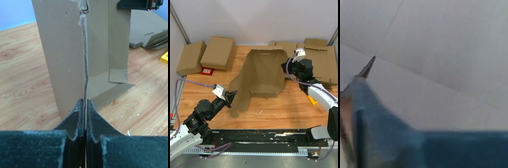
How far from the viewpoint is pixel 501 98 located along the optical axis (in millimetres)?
322

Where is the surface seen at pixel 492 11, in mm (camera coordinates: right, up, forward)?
(63, 69, 347)

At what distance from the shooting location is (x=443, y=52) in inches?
13.29

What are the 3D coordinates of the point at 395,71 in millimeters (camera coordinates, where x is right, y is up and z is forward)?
(-27, 12, 331)

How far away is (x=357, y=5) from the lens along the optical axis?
35.7 cm

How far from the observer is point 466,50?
1.106ft

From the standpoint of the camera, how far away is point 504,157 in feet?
0.121

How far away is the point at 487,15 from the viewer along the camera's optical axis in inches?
13.62

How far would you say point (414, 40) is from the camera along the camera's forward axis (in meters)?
0.343

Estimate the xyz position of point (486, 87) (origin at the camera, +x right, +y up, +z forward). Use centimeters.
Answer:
(5.2, -0.2, 32.6)

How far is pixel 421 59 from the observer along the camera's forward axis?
0.337 m

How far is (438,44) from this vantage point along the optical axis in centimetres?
34.1

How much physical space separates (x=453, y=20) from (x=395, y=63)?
0.231 feet
